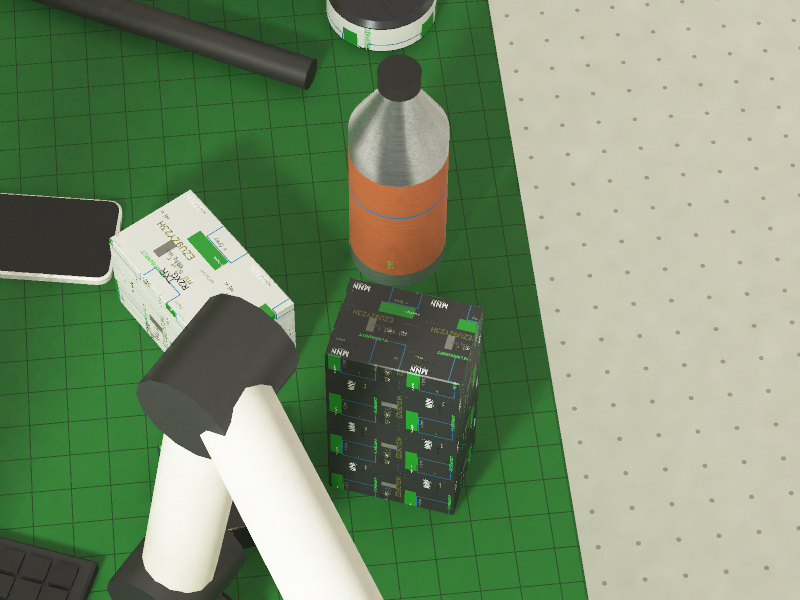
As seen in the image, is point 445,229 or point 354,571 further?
point 445,229

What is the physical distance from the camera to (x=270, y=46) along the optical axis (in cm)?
198.2

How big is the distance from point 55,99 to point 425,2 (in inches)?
11.43

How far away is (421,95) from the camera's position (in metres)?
1.762

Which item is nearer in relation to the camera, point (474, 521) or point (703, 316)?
point (474, 521)

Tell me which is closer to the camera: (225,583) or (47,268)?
(225,583)

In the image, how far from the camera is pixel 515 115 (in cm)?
278.1

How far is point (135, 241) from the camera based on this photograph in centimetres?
181.8

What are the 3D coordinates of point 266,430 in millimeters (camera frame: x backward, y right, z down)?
(-1356, -69, 68)

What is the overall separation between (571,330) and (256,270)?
870mm

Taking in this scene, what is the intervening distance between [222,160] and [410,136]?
236mm

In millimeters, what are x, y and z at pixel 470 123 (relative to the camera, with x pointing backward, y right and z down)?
(-1973, 53, -133)

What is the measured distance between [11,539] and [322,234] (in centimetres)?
33.1

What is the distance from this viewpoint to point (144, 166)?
1949 millimetres

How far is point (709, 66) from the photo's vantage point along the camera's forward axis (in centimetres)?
282.0

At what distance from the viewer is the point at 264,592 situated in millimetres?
1752

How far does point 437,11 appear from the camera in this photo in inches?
80.09
